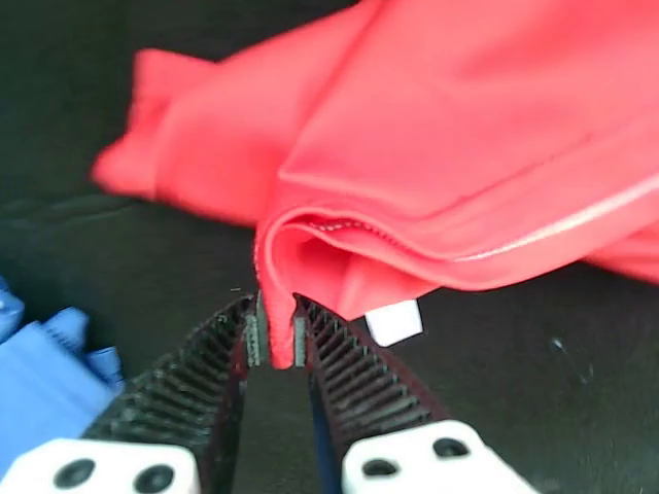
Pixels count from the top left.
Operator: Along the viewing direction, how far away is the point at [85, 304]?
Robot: 22.6 cm
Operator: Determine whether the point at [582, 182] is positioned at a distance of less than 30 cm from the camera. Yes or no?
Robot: Yes
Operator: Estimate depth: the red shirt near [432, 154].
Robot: 17.0 cm
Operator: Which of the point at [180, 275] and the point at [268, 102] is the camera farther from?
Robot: The point at [180, 275]
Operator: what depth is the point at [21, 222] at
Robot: 21.2 cm
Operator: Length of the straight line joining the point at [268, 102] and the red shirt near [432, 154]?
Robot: 6.3 cm
